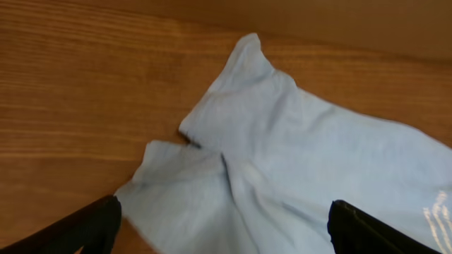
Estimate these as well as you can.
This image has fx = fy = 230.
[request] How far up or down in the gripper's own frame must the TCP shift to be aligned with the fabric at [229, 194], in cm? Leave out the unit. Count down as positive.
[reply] 7.5
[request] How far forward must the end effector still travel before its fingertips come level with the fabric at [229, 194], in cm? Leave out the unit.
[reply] 9.1
